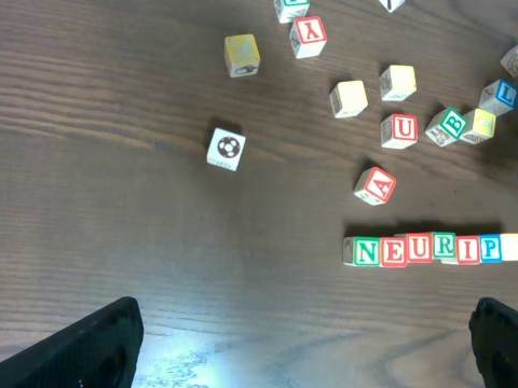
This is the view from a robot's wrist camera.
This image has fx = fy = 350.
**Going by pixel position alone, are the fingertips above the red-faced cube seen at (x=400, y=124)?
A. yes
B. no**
B. no

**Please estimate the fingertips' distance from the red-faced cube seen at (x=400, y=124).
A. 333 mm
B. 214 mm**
A. 333 mm

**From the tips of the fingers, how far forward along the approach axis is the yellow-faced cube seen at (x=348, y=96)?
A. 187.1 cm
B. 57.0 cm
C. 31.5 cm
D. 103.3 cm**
C. 31.5 cm

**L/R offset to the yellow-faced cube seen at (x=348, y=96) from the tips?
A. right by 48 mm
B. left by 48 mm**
A. right by 48 mm

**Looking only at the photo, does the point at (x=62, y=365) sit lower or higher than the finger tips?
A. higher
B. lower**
B. lower

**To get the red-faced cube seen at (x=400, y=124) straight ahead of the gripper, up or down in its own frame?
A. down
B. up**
A. down

